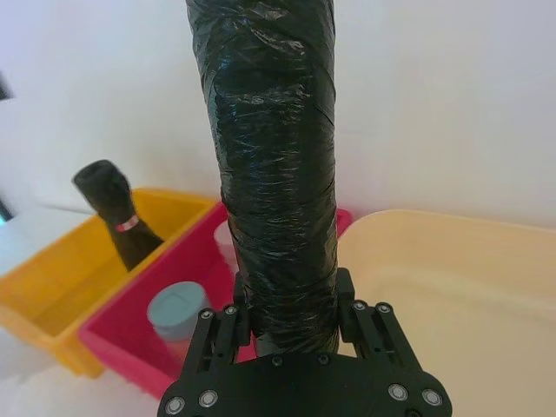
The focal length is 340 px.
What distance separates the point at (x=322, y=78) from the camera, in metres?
0.102
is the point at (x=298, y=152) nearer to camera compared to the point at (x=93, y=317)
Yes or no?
Yes
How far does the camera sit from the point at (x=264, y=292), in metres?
0.138
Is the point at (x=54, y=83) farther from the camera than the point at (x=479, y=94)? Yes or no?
Yes
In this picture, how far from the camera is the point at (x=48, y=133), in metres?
0.568
